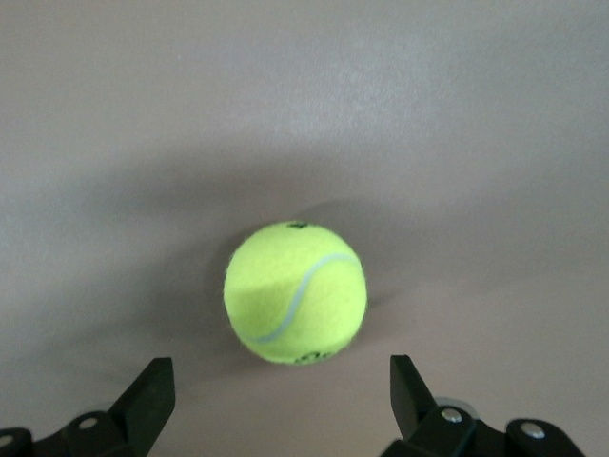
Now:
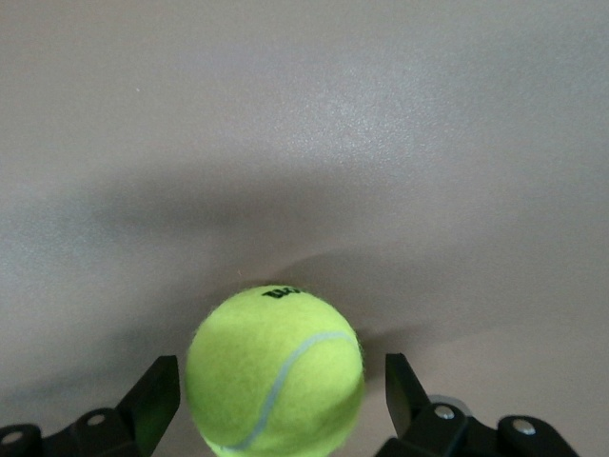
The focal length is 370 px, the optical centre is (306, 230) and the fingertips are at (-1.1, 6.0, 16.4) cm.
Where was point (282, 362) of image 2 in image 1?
[304, 273]
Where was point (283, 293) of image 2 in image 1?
[302, 225]
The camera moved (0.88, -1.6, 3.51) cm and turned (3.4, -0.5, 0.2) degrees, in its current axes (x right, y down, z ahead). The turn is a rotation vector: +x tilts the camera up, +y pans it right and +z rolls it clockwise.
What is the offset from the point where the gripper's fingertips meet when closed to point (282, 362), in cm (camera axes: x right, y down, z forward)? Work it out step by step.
In image 1: (304, 273)
Lens distortion: small
Corrected for the turn = (304, 273) rotated by (-3.4, 0.5, -0.2) degrees = (307, 295)
Parallax in y = 295 - 362 = -67 px
Pixels from centre = 295 - 230 = 65 px
Depth = (focal length * move down - pixels from centre * move ahead) / parallax = (370 * (-1.6) - 65 * 3.51) / (-67) = (-592 - 228.15) / (-67) = -820.15 / (-67) = 12.2 cm
Right of the camera = (x - centre x) * depth / focal length = (282 - 306) * 12.2 / 370 = -0.8 cm
Down from the camera = (y - centre y) * depth / focal length = (362 - 230) * 12.2 / 370 = 4.4 cm
From the fingertips = (right, down, depth) - fingertips = (-0.8, 4.4, 12.2) - (-1.1, 6.0, 16.4) = (0.3, -1.6, -4.2) cm
Would closing now pinch that exact spot? no
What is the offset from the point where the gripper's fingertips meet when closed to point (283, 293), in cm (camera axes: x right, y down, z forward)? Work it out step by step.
In image 1: (302, 225)
Lens distortion: small
Corrected for the turn = (302, 225) rotated by (-3.4, 0.5, -0.2) degrees = (305, 247)
Parallax in y = 247 - 293 = -46 px
Pixels from centre = 247 - 230 = 17 px
Depth = (focal length * move down - pixels from centre * move ahead) / parallax = (370 * (-1.6) - 17 * 3.51) / (-46) = (-592 - 59.67) / (-46) = -651.67 / (-46) = 14.2 cm
Right of the camera = (x - centre x) * depth / focal length = (283 - 306) * 14.2 / 370 = -0.9 cm
Down from the camera = (y - centre y) * depth / focal length = (293 - 230) * 14.2 / 370 = 2.4 cm
From the fingertips = (right, down, depth) - fingertips = (-0.9, 2.4, 14.2) - (-1.1, 6.0, 16.4) = (0.2, -3.6, -2.2) cm
Would closing now pinch that exact spot? no
